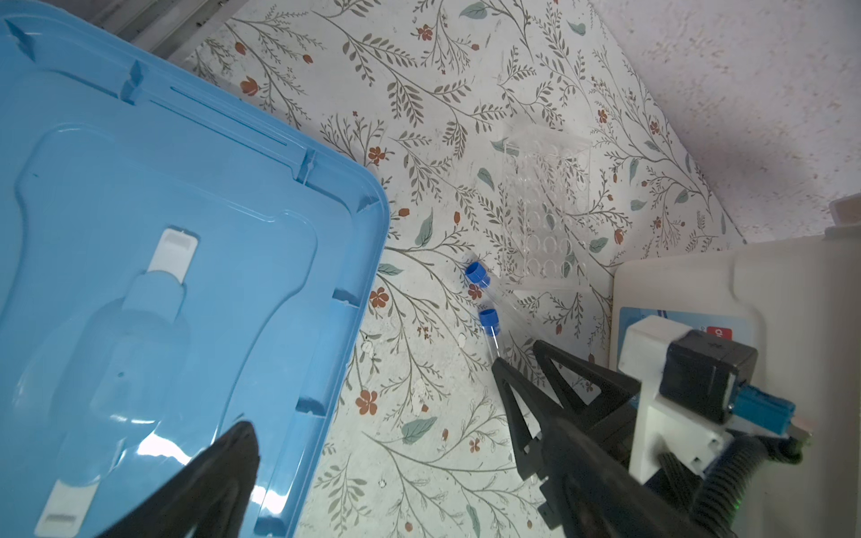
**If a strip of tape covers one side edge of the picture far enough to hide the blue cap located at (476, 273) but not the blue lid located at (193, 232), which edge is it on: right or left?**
right

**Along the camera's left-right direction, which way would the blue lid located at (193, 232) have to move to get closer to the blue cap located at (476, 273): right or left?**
right

